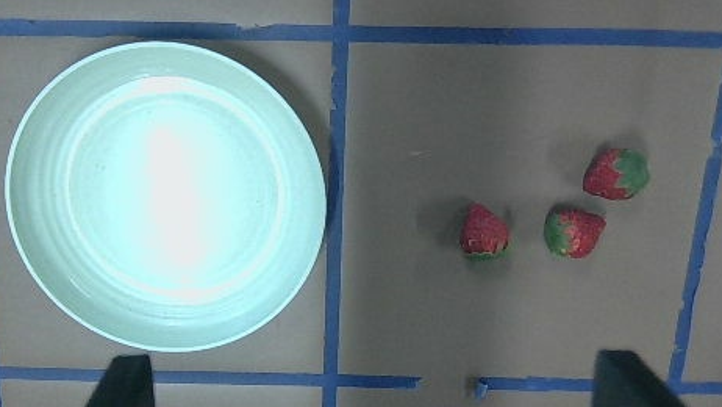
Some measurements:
Operator: If the arm's fingers were set just wide enough for the pale mint plate at pixel (166, 199), would they be too narrow for the strawberry at pixel (616, 176)?
Robot: No
Operator: If the robot turns its camera a little to the right, does the pale mint plate at pixel (166, 199) move toward the middle of the view?
Robot: No
Operator: Suppose the right arm holds the strawberry at pixel (616, 176) and the left arm holds the pale mint plate at pixel (166, 199), each across its width. Which arm has its fingers farther apart, left arm or right arm?
Robot: Left arm
